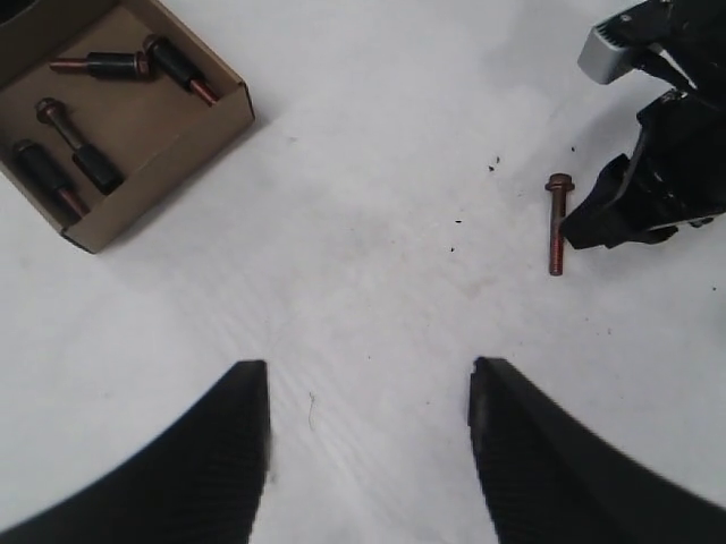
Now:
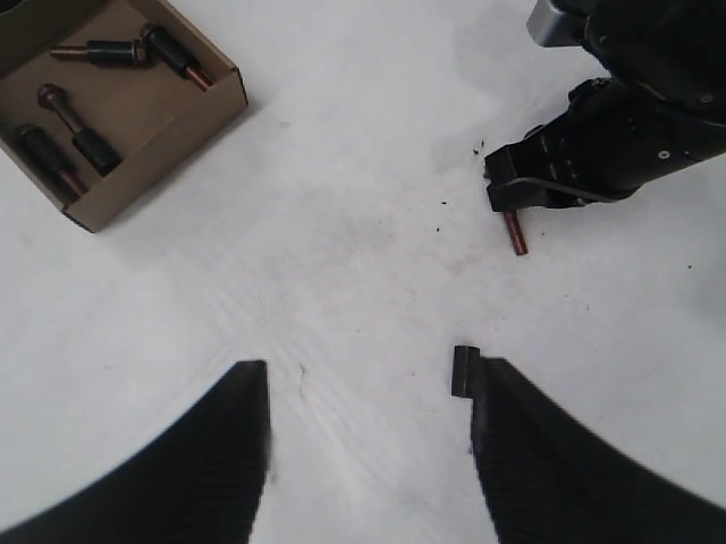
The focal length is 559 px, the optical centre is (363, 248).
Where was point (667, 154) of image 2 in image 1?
moved
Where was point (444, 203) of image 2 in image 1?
[458, 222]
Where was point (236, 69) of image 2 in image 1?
[243, 84]
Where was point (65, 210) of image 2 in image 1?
[64, 232]
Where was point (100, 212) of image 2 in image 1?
[101, 233]
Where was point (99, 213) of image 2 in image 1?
[99, 234]
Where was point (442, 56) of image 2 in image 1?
[456, 68]
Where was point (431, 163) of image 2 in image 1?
[445, 180]
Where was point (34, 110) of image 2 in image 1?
[33, 125]
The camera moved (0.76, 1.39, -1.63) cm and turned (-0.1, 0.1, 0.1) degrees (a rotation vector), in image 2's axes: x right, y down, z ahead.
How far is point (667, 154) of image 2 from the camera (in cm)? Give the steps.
In image 1: it moved, so can't triangulate
Depth ≈ 27.9 cm
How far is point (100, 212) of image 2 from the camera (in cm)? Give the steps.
In image 1: (101, 233)
Lens distortion: small
Corrected for the turn = (101, 233) rotated by (0.1, -0.1, -0.1) degrees = (100, 232)
Parallax in y = 232 − 212 = 20 px
Pixels from centre = 232 − 248 = -16 px
Depth = (focal length × move down − pixels from centre × move ahead) / parallax = (559 × 1.39 − (-16) × (-1.63)) / 20 = (777.01 − 26.08) / 20 = 750.93 / 20 = 37.5 cm
